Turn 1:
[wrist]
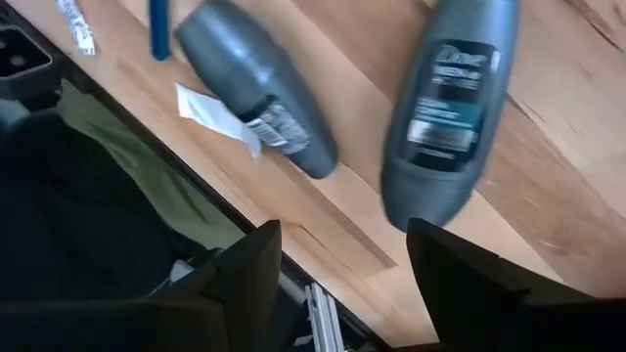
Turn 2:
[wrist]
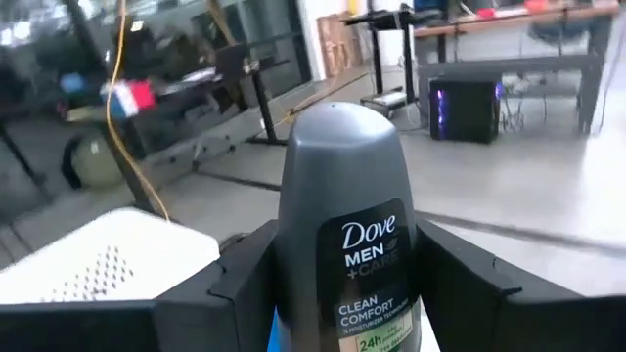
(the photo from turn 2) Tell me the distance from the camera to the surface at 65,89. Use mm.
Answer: approx. 2900 mm
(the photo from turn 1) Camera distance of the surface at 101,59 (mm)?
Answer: approx. 260 mm
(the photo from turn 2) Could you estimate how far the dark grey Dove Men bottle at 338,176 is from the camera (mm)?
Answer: approx. 75 mm
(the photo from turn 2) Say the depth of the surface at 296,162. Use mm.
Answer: approx. 78 mm
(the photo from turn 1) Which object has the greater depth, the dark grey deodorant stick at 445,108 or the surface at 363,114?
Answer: the surface at 363,114
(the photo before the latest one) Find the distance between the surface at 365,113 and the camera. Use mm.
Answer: approx. 184 mm
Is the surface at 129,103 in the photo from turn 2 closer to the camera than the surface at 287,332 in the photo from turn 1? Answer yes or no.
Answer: no
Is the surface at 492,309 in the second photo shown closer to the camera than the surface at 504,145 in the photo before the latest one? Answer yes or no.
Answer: yes
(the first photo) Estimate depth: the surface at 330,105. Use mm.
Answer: approx. 191 mm
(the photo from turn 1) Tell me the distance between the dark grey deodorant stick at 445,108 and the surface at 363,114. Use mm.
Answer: approx. 65 mm
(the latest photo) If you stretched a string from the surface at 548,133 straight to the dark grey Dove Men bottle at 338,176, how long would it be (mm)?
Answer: approx. 2869 mm
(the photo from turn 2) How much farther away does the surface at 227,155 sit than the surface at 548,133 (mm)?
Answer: approx. 878 mm
